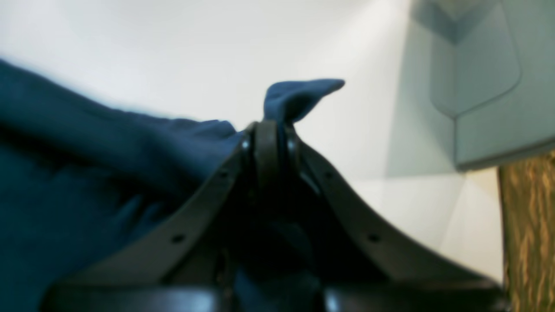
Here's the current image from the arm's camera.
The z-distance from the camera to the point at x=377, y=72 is 0.373 m.
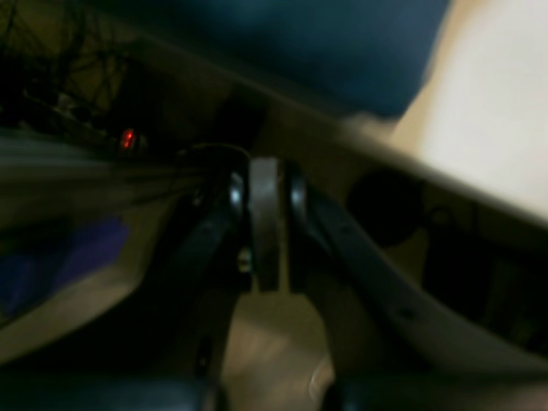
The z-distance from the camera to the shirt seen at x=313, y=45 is 0.145 m.
